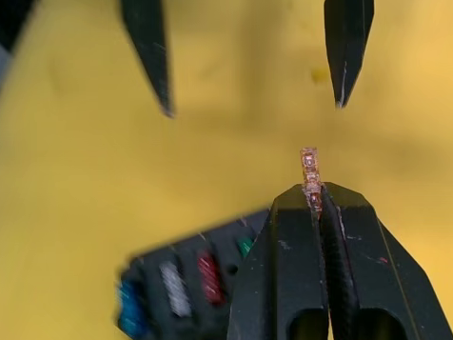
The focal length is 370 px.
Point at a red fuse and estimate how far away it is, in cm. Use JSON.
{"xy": [211, 285], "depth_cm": 13.9}
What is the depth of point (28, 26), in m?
0.23
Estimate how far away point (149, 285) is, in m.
0.14
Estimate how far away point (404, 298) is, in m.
0.06
